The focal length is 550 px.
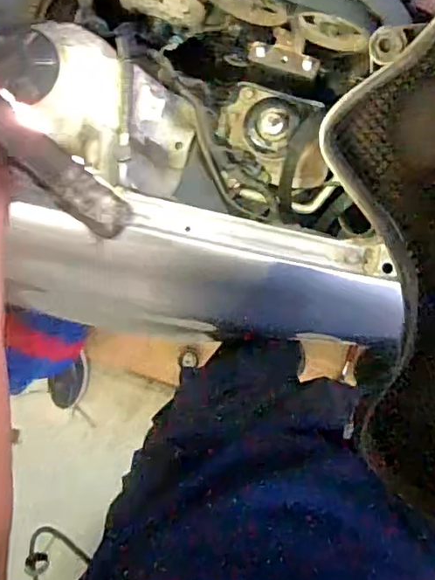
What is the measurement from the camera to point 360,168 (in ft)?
1.331

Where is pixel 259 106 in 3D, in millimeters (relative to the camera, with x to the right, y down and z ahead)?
(64, -275, 777)

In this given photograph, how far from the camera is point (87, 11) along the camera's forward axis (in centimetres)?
77.4

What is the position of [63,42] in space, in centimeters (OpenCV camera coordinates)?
(-17.7, -29.0, 61.7)

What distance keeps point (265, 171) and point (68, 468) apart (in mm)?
1179

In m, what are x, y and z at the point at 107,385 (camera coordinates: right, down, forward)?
(-0.299, 0.249, 1.673)

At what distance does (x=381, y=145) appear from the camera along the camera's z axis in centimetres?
39.3

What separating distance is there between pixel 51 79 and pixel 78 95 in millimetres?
37

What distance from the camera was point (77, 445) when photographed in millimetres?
1678

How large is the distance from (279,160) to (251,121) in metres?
0.071

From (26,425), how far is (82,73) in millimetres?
1209

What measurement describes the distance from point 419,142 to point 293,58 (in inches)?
17.10

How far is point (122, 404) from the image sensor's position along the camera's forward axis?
1.692m

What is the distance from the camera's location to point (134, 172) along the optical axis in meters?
0.777

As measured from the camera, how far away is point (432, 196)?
0.395 m

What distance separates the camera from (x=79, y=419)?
167.6cm

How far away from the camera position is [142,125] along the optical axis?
71.4 cm

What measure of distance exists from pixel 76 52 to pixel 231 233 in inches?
11.00
